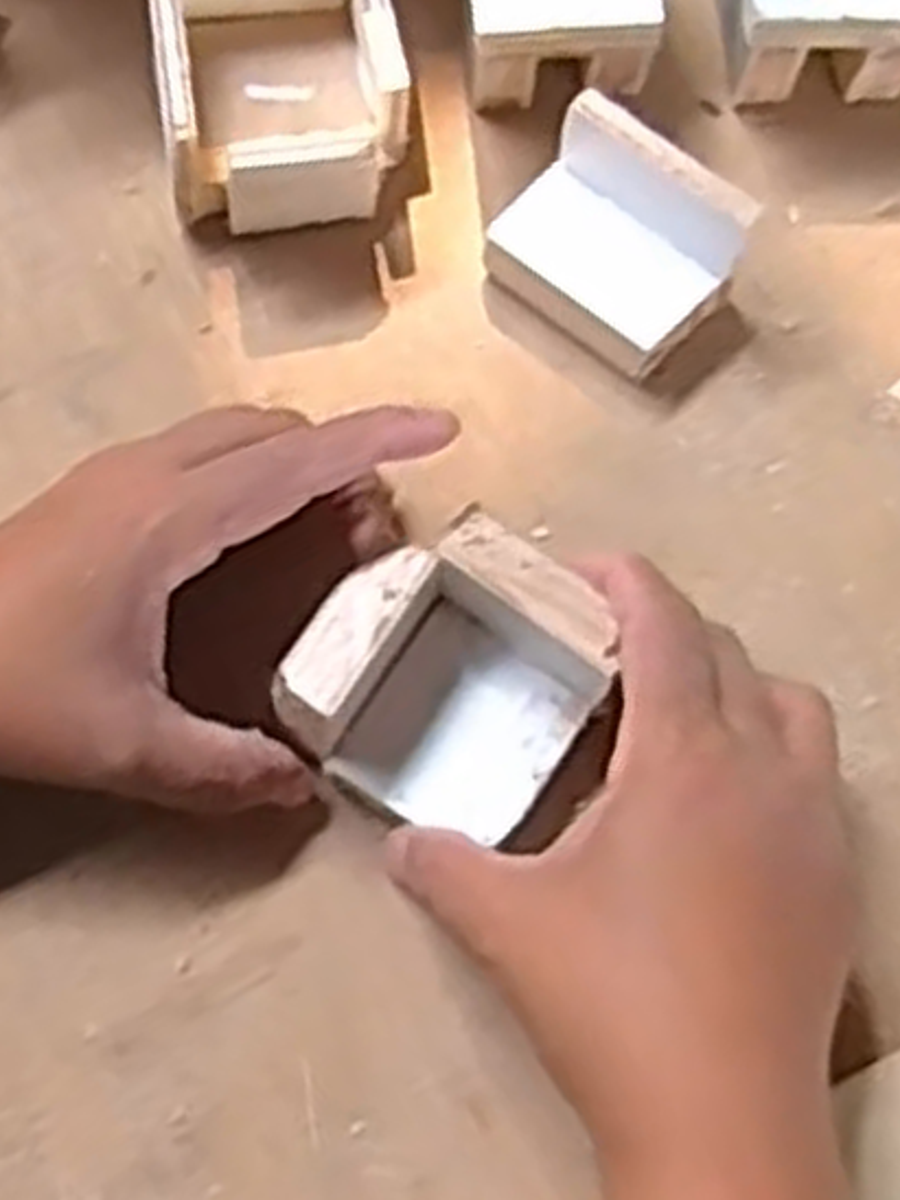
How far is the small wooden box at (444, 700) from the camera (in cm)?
42.3
